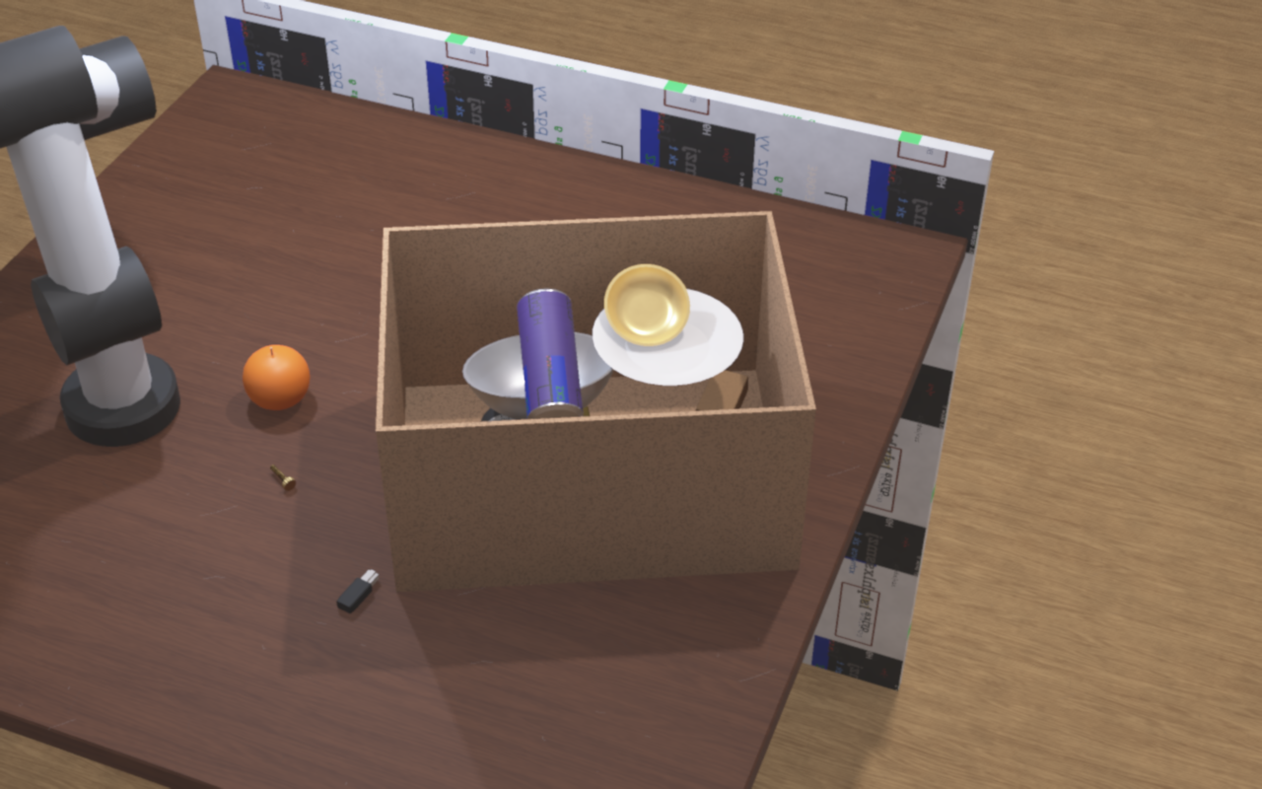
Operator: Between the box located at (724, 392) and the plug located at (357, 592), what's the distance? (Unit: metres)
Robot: 0.43
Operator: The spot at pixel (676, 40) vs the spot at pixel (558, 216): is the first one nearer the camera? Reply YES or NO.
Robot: NO
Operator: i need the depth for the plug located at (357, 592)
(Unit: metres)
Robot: 1.74
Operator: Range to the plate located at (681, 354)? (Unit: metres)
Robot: 1.80
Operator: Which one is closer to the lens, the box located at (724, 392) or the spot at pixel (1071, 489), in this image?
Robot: box located at (724, 392)
